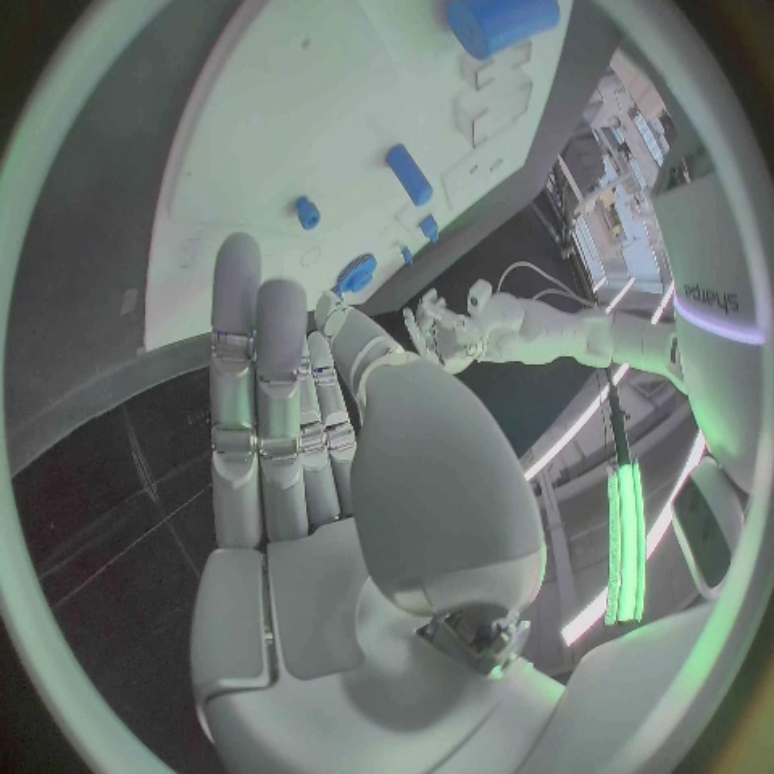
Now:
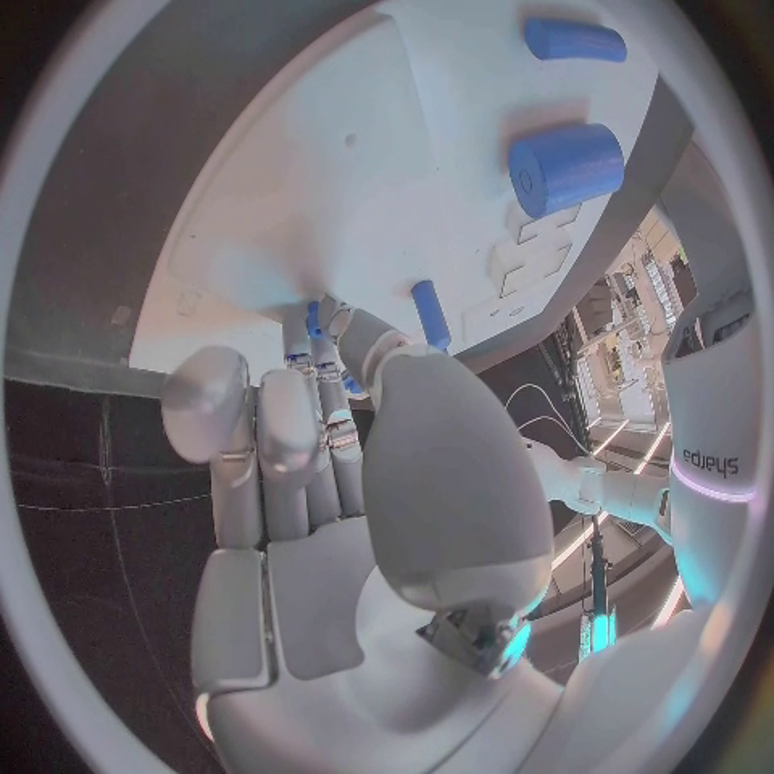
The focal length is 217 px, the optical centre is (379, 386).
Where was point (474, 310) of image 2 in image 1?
[453, 170]
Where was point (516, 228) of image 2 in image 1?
[472, 75]
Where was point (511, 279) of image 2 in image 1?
[480, 126]
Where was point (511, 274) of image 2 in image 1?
[479, 121]
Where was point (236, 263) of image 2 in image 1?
[224, 190]
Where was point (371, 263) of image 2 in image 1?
[344, 145]
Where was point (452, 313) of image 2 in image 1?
[431, 178]
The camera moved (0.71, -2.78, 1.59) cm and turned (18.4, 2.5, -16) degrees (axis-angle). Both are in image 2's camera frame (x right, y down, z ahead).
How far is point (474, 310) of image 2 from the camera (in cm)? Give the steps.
Match in image 1: (453, 170)
Lens distortion: too large to triangulate
Depth ≈ 22.7 cm
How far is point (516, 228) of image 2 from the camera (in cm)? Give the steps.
Match in image 1: (472, 75)
Lens distortion: too large to triangulate
Depth ≈ 11.3 cm
